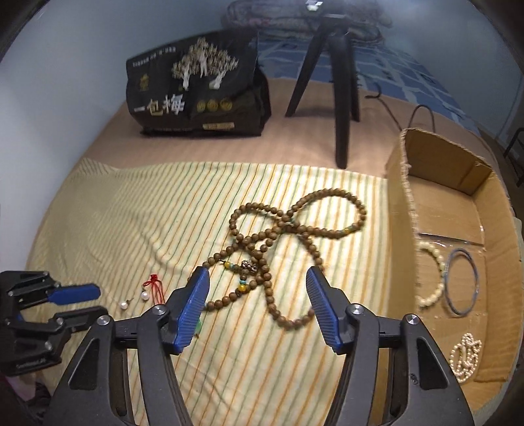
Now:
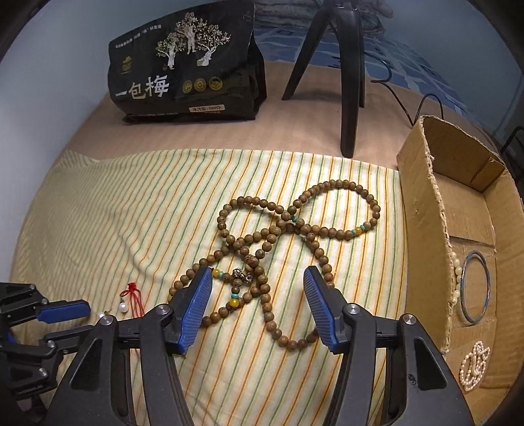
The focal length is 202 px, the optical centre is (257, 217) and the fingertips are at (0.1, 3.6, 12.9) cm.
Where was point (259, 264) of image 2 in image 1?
[263, 257]
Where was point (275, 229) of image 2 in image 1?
[276, 228]
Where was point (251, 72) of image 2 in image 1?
[256, 92]
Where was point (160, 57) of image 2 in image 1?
[176, 78]
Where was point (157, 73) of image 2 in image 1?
[173, 92]
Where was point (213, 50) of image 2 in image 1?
[223, 74]
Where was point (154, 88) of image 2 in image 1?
[170, 106]
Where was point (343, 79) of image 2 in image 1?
[335, 100]
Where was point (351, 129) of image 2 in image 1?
[344, 144]
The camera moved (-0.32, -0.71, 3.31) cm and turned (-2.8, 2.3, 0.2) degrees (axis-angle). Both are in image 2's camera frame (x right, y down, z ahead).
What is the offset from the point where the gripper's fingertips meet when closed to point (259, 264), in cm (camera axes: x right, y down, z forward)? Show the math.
Same point in image 1: (263, 257)
Lens distortion: small
Corrected for the turn = (263, 257) rotated by (2.8, -2.3, -0.2) degrees = (255, 247)
Disparity in y = 247 − 264 = -17 px
Pixels from centre = 247 − 217 = 30 px
Depth = (focal length × move down − pixels from centre × move ahead) / disparity = (202 × (-0.71) − 30 × 3.31) / (-17) = (-143.42 − 99.3) / (-17) = -242.72 / (-17) = 14.3 cm
Right of the camera = (x − centre x) × depth / focal length = (259 − 257) × 14.3 / 202 = 0.1 cm
Down from the camera = (y − centre y) × depth / focal length = (264 − 217) × 14.3 / 202 = 3.3 cm
Offset = (right, down, depth) − fingertips = (0.1, 3.3, 14.3) − (0.1, 3.6, 12.9) = (0.0, -0.3, 1.4) cm
Would the fingertips close on that exact spot? maybe
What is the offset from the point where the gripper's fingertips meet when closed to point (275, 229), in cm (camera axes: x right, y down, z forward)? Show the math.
Same point in image 1: (276, 228)
Lens distortion: small
Corrected for the turn = (276, 228) rotated by (2.8, -2.3, -0.2) degrees = (268, 218)
Disparity in y = 218 − 229 = -11 px
Pixels from centre = 218 − 217 = 1 px
Depth = (focal length × move down − pixels from centre × move ahead) / disparity = (202 × (-0.71) − 1 × 3.31) / (-11) = (-143.42 − 3.31) / (-11) = -146.73 / (-11) = 13.3 cm
Right of the camera = (x − centre x) × depth / focal length = (275 − 257) × 13.3 / 202 = 1.2 cm
Down from the camera = (y − centre y) × depth / focal length = (229 − 217) × 13.3 / 202 = 0.8 cm
Offset = (right, down, depth) − fingertips = (1.2, 0.8, 13.3) − (0.1, 3.6, 12.9) = (1.1, -2.8, 0.4) cm
Would the fingertips close on that exact spot? no
